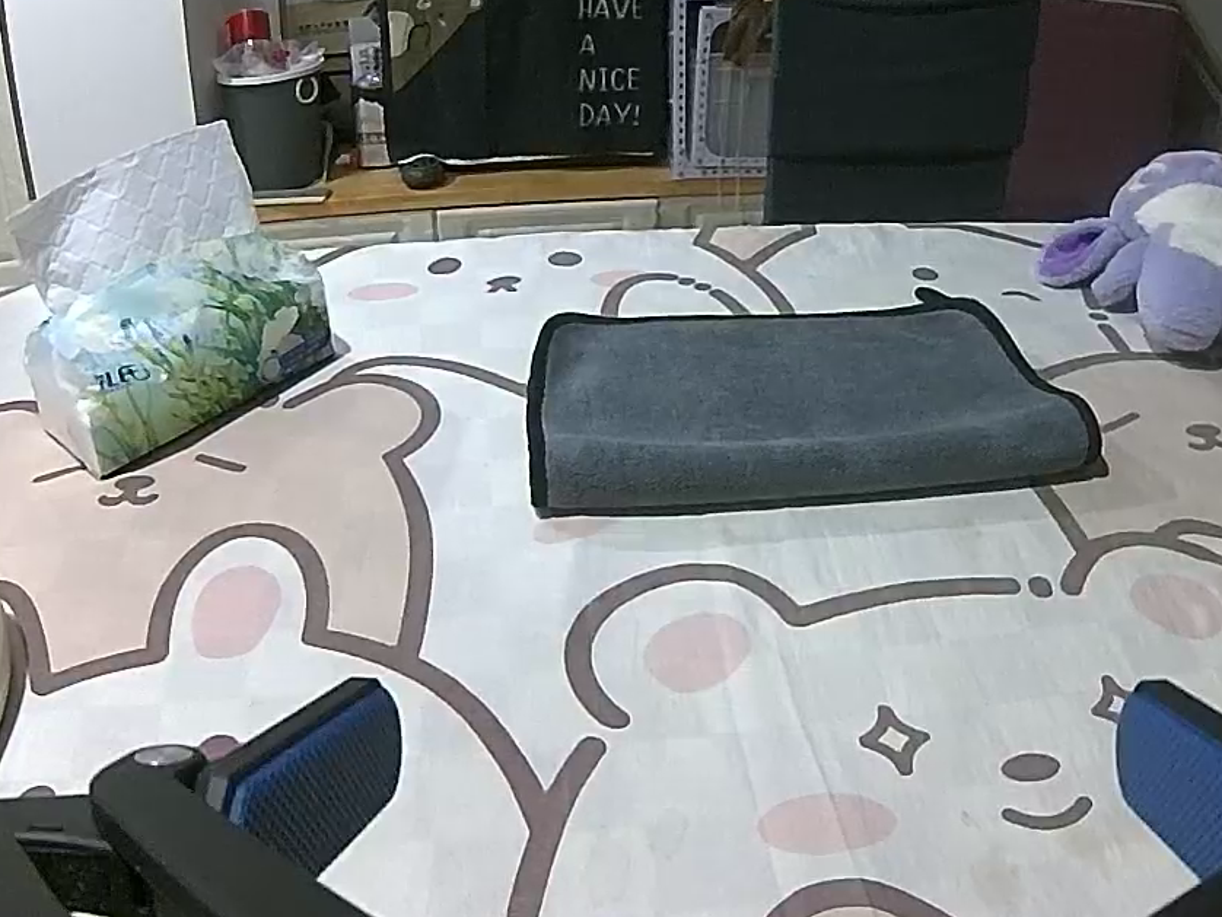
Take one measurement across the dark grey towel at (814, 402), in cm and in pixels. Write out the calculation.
Actual size ≈ 30.4 cm
Opposite edges: (526, 421), (1057, 387)
Apparent size = √((1057 − 526)² + (421 − 387)²) = 532 px
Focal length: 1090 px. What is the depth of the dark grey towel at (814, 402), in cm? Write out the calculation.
Depth = focal length × actual size ÷ apparent size = 1090 × 30.4 ÷ 532 = 62.3 cm
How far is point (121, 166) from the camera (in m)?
0.515
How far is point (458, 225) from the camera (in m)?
2.269
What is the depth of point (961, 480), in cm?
56.6
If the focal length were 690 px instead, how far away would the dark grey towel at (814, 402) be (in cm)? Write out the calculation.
Depth = focal length × actual size ÷ apparent size = 690 × 30.4 ÷ 532 = 39.4 cm
